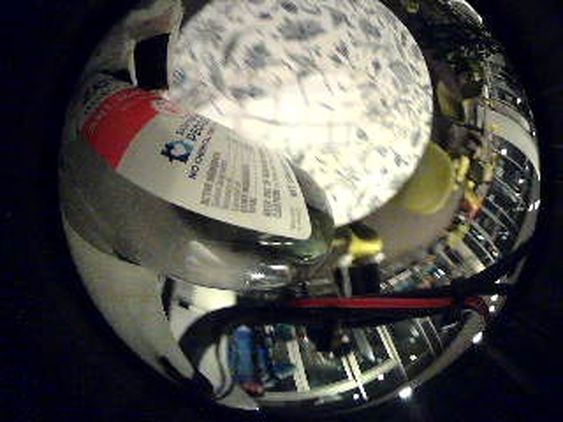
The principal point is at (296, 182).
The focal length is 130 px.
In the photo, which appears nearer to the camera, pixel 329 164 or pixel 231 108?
pixel 231 108

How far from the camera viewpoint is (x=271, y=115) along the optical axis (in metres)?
0.294

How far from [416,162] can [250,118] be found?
626 millimetres

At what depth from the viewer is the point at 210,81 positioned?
0.231 m

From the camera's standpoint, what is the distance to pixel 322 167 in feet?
1.235

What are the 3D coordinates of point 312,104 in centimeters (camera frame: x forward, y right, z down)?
(30.0, 3.0, -17.7)

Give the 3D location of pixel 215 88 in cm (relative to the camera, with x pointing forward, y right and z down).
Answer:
(24.2, -20.1, -20.9)

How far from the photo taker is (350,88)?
0.298 meters

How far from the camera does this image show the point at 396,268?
2.194m

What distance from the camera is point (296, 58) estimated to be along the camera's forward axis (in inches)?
9.78

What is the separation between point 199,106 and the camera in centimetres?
24.9

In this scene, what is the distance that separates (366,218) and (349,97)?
1.698m

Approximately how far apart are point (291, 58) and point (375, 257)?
1773 millimetres

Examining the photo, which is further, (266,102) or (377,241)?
(377,241)

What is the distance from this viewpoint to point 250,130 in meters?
0.299

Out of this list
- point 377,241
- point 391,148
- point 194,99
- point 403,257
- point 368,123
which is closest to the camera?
point 194,99

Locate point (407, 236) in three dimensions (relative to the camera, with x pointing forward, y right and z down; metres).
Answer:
(2.046, 2.176, 1.215)

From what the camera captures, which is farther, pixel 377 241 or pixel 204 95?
pixel 377 241

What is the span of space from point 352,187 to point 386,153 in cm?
16.4

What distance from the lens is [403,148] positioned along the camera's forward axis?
40.1cm

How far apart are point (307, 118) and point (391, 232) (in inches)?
95.65

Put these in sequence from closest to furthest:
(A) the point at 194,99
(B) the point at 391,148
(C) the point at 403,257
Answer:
(A) the point at 194,99, (B) the point at 391,148, (C) the point at 403,257

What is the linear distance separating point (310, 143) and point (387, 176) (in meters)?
0.324
